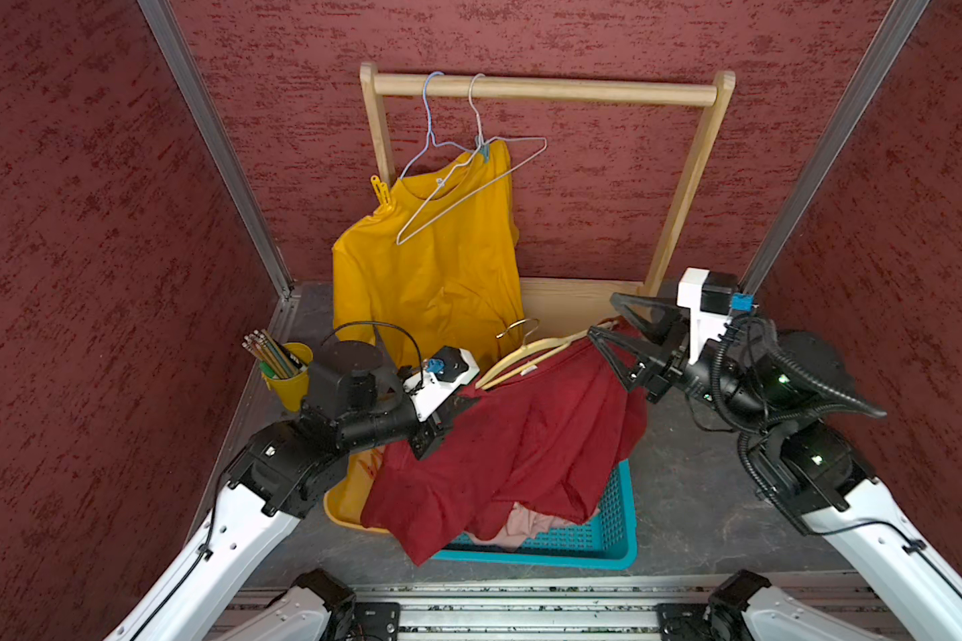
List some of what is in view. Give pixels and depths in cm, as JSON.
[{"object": "white wire hanger", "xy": [501, 175], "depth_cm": 91.7}, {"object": "pencils bundle", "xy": [263, 345], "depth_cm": 89.5}]
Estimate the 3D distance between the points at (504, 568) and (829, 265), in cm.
86.4
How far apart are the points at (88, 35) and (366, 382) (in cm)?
65.3
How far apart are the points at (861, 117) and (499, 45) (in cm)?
67.6
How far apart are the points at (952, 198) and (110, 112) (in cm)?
124.2
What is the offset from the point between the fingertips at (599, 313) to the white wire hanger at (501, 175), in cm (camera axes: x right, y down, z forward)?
-10.6, -27.5, 37.0
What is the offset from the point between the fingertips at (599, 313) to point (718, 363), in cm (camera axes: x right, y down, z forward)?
11.0, 5.3, -5.1
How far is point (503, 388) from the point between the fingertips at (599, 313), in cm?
17.6
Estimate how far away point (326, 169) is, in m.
1.013
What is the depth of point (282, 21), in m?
0.797
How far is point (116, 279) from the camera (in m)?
0.716
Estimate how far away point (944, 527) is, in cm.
72.6
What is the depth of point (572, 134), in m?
0.945
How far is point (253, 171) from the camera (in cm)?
102.2
